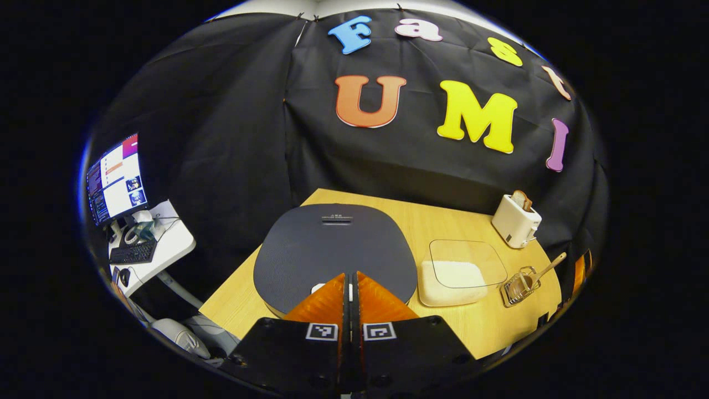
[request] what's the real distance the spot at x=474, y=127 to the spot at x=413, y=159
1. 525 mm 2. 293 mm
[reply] 2. 293 mm
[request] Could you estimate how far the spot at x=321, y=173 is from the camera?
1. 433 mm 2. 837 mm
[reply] 2. 837 mm
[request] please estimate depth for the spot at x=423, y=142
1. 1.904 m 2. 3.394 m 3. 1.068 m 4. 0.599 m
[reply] 4. 0.599 m
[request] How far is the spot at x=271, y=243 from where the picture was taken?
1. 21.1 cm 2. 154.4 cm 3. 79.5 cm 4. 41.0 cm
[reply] 1. 21.1 cm
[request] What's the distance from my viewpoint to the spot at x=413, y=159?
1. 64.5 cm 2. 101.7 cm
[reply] 1. 64.5 cm
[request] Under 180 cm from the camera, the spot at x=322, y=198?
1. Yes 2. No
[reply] 1. Yes
